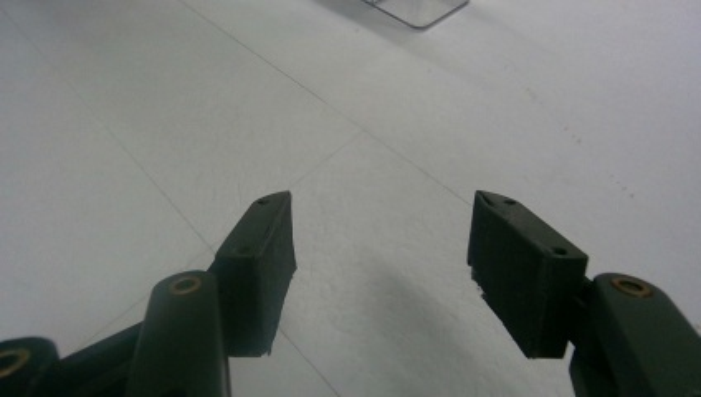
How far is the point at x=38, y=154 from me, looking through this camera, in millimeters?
177 millimeters.
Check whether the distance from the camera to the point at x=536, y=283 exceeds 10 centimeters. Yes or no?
No.
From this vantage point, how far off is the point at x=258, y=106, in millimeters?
196 millimeters.
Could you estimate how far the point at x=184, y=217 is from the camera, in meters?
0.158 meters.
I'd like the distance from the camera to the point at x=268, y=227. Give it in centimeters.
8.2 centimeters.
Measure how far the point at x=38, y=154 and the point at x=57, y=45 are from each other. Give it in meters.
0.093 meters.
